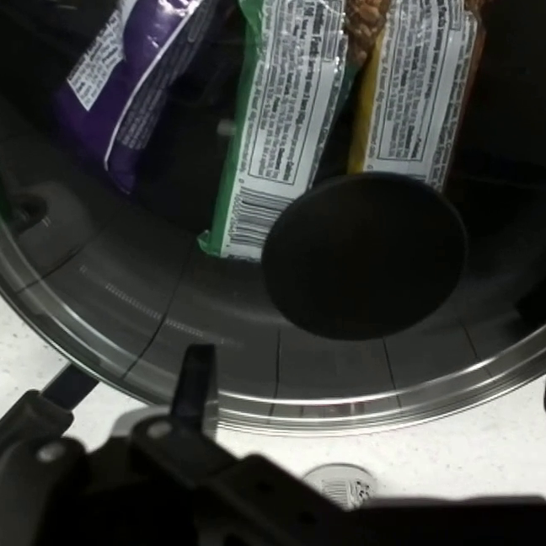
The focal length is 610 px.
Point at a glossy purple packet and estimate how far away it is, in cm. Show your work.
Position in the image: (136, 60)
Endpoints: (84, 54), (168, 94)
Apparent size = √((168 - 84)² + (94 - 54)²) = 93 px
Physical size ≈ 3.5 cm
Depth = focal length × physical size / apparent size = 610 × 3.5 / 93 = 23.0 cm
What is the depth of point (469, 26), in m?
0.221
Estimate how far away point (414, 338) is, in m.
0.316
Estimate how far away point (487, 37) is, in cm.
24.6
